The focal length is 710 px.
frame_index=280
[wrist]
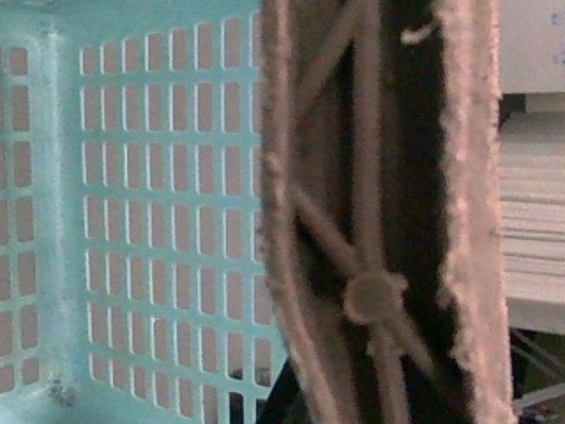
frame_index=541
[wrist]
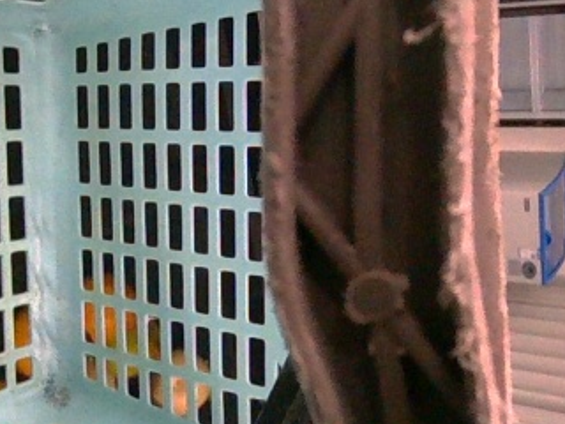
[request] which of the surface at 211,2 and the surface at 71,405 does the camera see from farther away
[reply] The surface at 71,405 sits farther back.
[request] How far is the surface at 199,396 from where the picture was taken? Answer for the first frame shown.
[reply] Roughly 325 mm.
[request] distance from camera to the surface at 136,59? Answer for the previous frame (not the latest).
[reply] I'd say 320 mm.
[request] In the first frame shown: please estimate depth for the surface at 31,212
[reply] Roughly 361 mm.
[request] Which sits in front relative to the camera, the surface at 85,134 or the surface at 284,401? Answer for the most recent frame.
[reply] The surface at 284,401, by the look of it.
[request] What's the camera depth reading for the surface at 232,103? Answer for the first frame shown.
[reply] 291 mm or so.
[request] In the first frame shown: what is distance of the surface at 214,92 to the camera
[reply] Around 297 mm.
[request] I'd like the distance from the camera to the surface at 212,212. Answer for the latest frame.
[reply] Approximately 321 mm.
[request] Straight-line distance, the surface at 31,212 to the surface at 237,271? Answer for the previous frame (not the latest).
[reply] Somewhere around 125 mm.
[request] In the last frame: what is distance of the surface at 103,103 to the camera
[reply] It's about 354 mm away.
